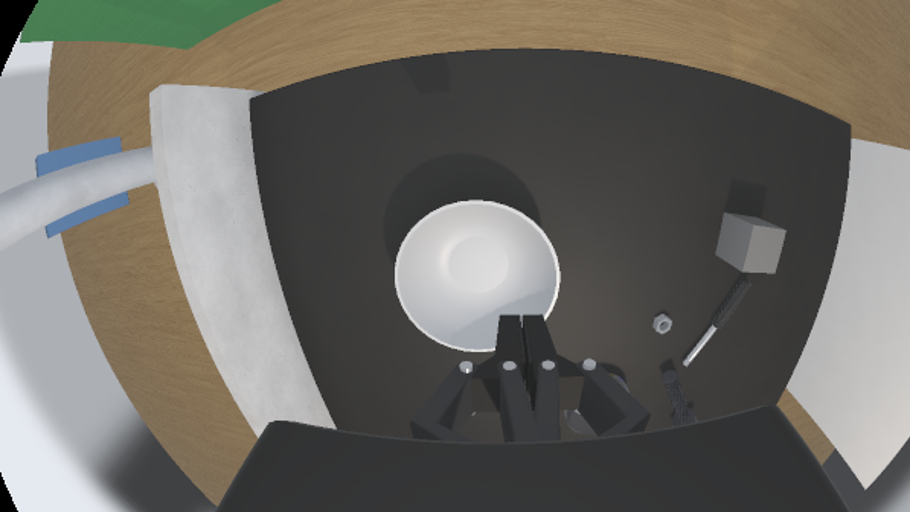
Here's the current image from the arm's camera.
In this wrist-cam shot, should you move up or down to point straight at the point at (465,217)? Go up.
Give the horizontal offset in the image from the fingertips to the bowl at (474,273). Best guess: 3.2 centimetres left.
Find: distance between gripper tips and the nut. 27.0 centimetres away.
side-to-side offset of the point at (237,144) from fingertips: About 26.9 centimetres left, I think.
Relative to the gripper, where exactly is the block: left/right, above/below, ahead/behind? 24.1 centimetres right, 1.4 centimetres up and 11.8 centimetres forward to reach the block.
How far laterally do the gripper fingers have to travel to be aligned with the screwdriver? Around 26.6 centimetres right.
